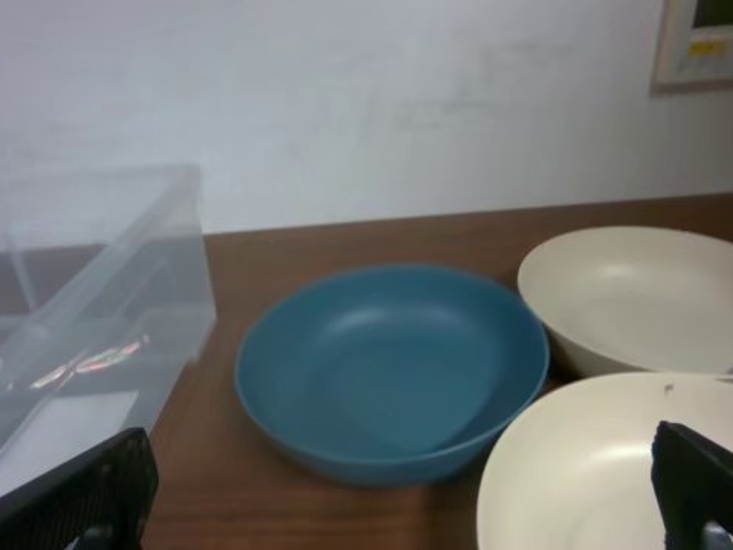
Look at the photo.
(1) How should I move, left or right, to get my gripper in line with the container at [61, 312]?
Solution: Left
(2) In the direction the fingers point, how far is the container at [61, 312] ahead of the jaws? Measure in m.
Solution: 0.132 m
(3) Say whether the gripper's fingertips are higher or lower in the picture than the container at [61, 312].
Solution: Lower
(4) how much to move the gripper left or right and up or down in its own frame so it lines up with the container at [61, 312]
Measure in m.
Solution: Left 0.158 m / down 0.043 m
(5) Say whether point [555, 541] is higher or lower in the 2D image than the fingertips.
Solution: Lower
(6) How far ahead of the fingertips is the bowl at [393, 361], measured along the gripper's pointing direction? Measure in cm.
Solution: 23.9 cm
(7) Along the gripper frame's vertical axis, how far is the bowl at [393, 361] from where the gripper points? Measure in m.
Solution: Down 0.143 m
